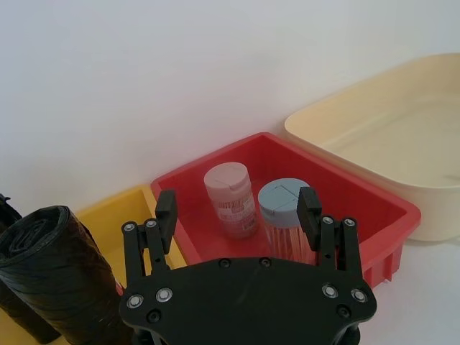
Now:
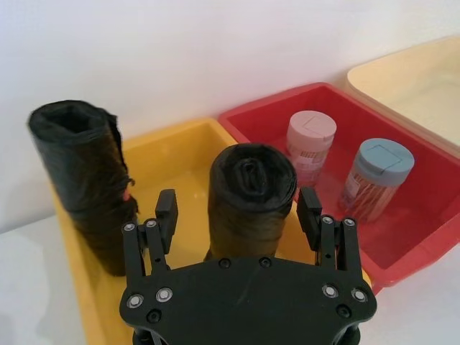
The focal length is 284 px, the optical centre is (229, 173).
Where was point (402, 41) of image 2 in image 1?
[350, 76]
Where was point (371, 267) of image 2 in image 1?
hidden
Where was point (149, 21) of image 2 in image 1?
[54, 119]
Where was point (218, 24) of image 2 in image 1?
[123, 108]
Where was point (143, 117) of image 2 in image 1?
[73, 195]
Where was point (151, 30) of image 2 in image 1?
[59, 125]
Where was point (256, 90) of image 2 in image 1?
[187, 152]
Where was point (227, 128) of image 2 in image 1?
[156, 192]
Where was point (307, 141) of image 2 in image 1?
[217, 193]
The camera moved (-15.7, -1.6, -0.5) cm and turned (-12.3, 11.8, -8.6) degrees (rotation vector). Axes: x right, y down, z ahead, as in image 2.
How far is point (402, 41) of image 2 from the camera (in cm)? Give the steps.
Same point in image 1: (350, 76)
Lens distortion: small
Corrected for the turn = (350, 76) rotated by (12.3, -11.8, 8.6) degrees = (311, 28)
Disparity in x = 311 - 402 = -91 px
Pixels from centre = 311 - 229 = 82 px
Depth = (focal length * move right - pixels from centre * move ahead) / disparity = (284 * (-15.7) - 82 * (-0.5)) / (-91) = (-4458.8 - (-41)) / (-91) = -4417.8 / (-91) = 48.5 cm
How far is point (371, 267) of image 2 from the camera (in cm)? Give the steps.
Same point in image 1: hidden, so can't triangulate
Depth by eye ≈ 20.3 cm
